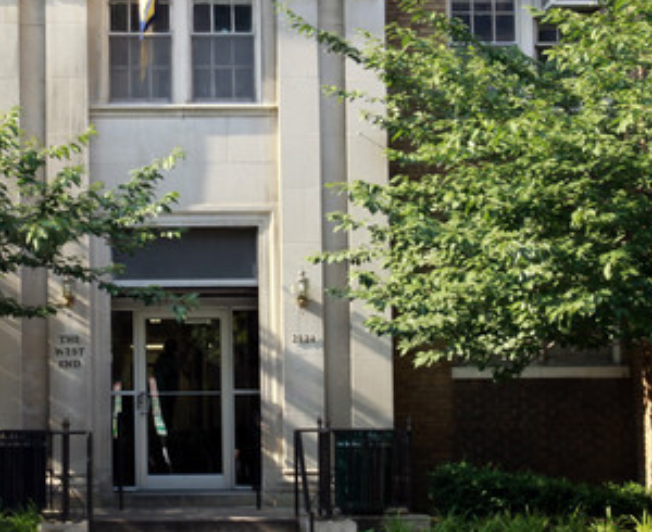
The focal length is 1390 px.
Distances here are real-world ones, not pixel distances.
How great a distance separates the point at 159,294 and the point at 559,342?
417cm

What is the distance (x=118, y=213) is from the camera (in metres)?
14.0

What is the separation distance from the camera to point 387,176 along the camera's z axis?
17.4 meters

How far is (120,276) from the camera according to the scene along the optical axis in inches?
661

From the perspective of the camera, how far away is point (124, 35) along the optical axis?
17066 mm

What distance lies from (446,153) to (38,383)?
5.83 meters

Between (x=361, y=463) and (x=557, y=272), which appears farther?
(x=361, y=463)

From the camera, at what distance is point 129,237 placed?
1430cm

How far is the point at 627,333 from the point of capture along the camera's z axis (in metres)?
14.1

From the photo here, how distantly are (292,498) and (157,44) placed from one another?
5815mm

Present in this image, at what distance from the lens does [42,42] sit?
1662 cm

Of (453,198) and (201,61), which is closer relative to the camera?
(453,198)

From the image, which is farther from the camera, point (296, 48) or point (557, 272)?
point (296, 48)

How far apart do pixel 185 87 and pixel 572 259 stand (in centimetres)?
605

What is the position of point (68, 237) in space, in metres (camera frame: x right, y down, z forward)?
(-2.56, -0.28, 13.62)

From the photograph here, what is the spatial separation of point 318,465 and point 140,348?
274 centimetres

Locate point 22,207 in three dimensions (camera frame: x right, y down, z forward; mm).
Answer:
(-3079, -590, 13879)

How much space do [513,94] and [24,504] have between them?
6921mm

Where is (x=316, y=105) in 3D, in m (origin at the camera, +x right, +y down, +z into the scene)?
(-0.12, -1.96, 16.91)

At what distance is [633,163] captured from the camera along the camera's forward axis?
1328cm

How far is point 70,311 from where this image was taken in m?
16.4
